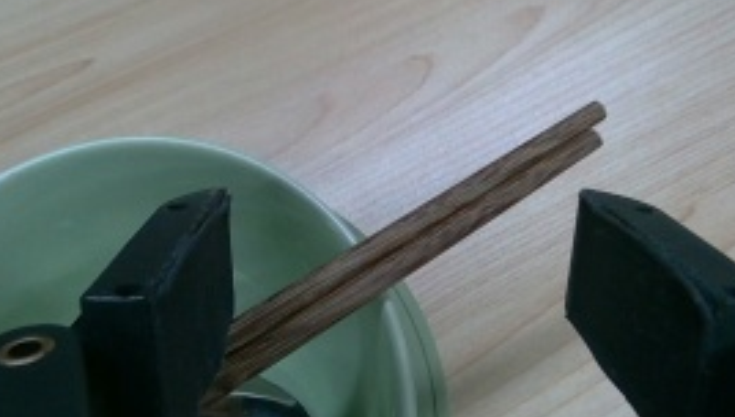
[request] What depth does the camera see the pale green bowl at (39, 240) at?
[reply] 14.1 cm
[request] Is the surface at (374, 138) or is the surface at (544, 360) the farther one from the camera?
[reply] the surface at (374, 138)
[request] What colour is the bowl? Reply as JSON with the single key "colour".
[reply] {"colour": "pale green"}
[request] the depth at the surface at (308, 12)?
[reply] 23.4 cm
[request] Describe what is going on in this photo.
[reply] A pair of brown wooden chopsticks rests across the edge of a bowl on a light wood-grain surface. Two dark gripper jaws are open on either side of the chopsticks, and part of a shiny dark object shows inside the bowl at the bottom of the view.
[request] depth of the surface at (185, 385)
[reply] 7.7 cm
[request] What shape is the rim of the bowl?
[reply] The rim of the bowl is round.
